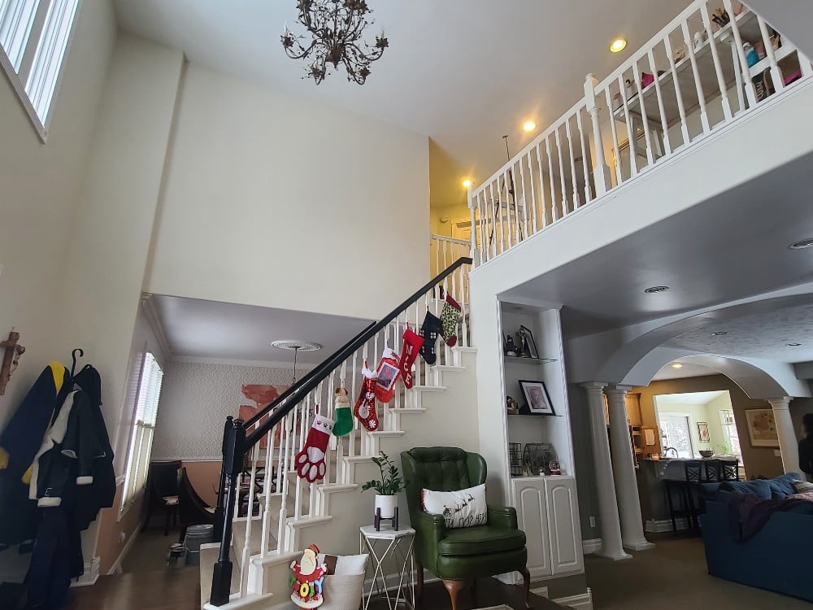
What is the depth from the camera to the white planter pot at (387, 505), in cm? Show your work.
Opposite edges: (386, 494), (386, 519)
Physical span parallel to the image plane ≈ 18.7 cm
Apparent span = 519 - 494 = 25 px
Focal length ≈ 430 px
Distance from the camera = focal length × physical span / apparent span = 430 × 18.7 / 25 = 321.6 cm
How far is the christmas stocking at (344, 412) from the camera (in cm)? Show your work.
Opposite edges: (344, 388), (341, 437)
Physical span parallel to the image plane ≈ 40.7 cm
Apparent span = √((344 - 341)² + (437 - 388)²) = 49 px
Distance from the camera = focal length × physical span / apparent span = 430 × 40.7 / 49 = 357.2 cm
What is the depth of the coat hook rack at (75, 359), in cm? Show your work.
Opposite edges: (76, 348), (74, 375)
Physical span parallel to the image plane ≈ 23.3 cm
Apparent span = √((76 - 74)² + (375 - 348)²) = 27 px
Distance from the camera = focal length × physical span / apparent span = 430 × 23.3 / 27 = 371.1 cm
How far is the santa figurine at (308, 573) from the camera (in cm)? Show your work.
Opposite edges: (309, 545), (309, 609)
Physical span parallel to the image plane ≈ 40.9 cm
Apparent span = 609 - 545 = 64 px
Distance from the camera = focal length × physical span / apparent span = 430 × 40.9 / 64 = 274.8 cm
